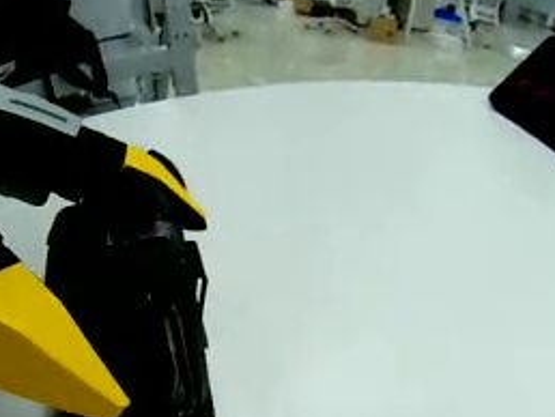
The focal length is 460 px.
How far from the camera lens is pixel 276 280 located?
23.5cm

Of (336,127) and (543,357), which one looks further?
(336,127)

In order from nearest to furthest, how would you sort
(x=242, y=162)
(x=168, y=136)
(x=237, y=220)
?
(x=237, y=220)
(x=242, y=162)
(x=168, y=136)

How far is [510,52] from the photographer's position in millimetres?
3876

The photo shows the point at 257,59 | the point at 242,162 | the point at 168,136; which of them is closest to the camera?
the point at 242,162

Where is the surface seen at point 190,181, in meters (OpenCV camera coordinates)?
(-0.061, -0.020, 0.322)

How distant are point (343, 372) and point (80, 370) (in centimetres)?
12.4

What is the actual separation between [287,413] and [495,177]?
11.18 inches

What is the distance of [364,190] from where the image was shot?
1.036 feet

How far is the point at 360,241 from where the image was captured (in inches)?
10.48

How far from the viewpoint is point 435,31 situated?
12.943ft

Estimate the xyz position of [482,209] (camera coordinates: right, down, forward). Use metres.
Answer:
(0.148, -0.007, 0.309)

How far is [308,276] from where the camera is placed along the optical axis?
0.24 metres

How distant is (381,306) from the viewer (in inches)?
8.80

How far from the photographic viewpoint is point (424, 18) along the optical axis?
3813mm

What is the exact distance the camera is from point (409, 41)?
365.7 cm

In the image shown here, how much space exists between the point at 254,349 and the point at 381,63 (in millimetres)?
3134

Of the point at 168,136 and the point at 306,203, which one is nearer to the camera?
the point at 306,203

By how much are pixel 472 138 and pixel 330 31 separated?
12.160 ft

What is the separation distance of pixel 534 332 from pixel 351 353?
110 millimetres

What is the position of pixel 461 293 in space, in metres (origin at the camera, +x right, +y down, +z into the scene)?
(0.103, 0.041, 0.236)

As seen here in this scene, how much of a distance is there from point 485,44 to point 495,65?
0.69 meters
